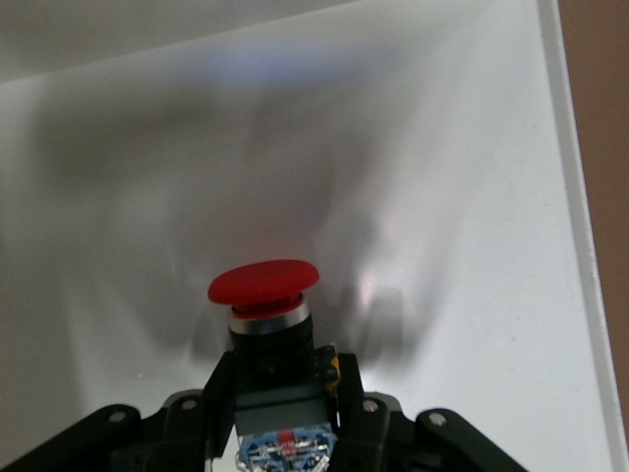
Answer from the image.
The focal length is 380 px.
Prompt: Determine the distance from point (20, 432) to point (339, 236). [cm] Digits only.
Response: 16.3

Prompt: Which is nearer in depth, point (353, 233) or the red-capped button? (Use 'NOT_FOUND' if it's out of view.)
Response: red-capped button

